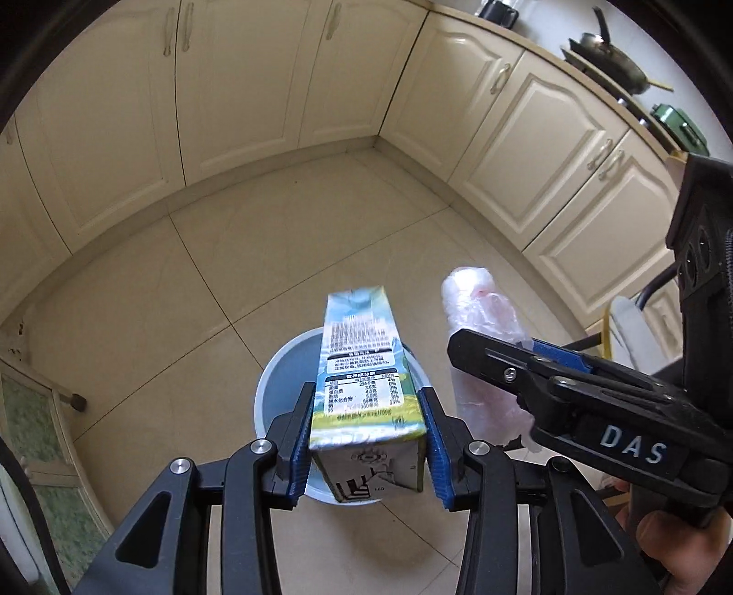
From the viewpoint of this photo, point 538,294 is 108.2 cm away.
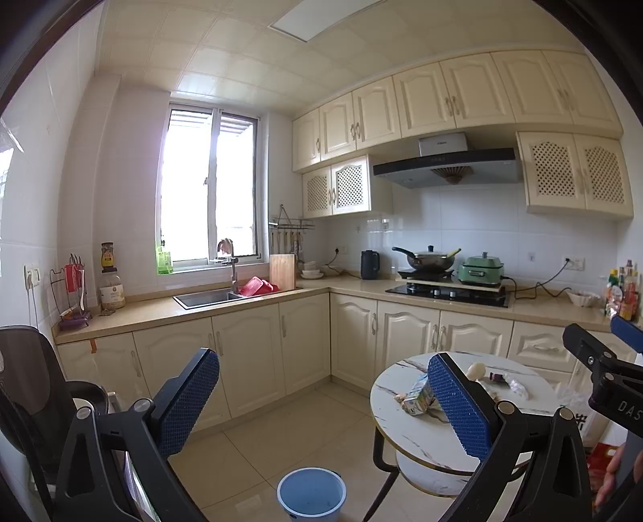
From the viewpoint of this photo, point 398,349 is 145.6 cm away.
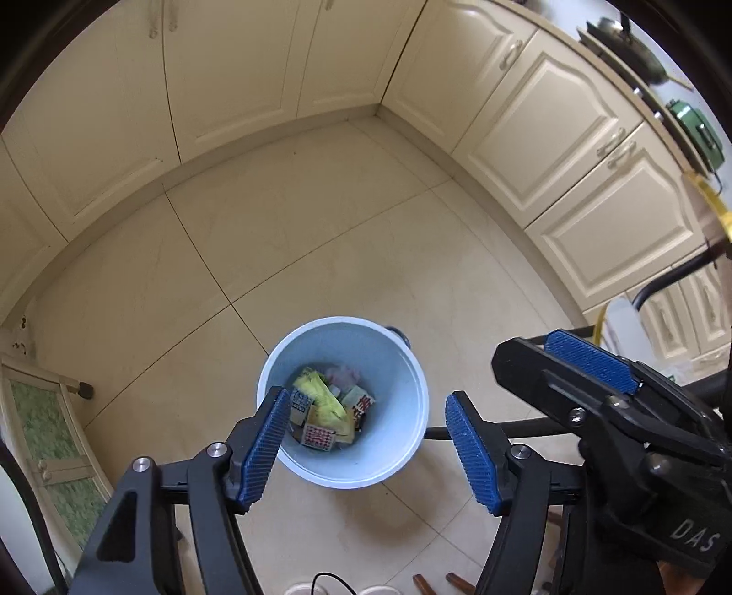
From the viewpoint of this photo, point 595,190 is 71.6 cm away.
